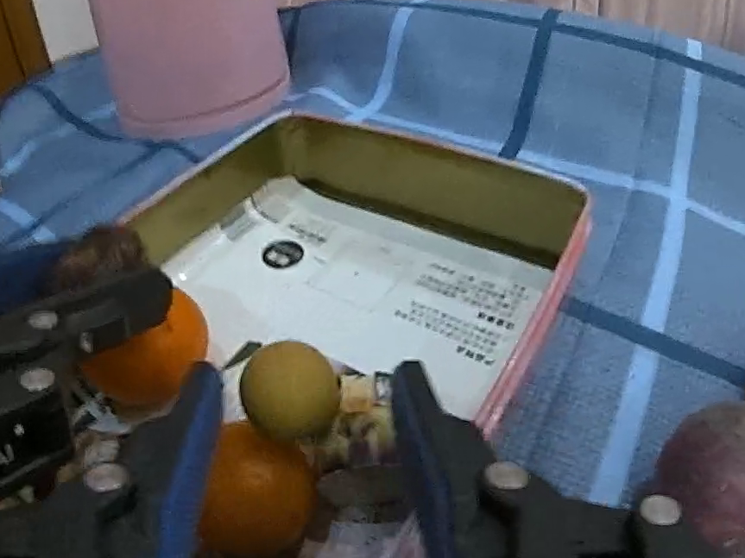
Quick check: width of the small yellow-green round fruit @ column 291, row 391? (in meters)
0.023
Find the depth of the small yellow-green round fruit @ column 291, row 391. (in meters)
0.113
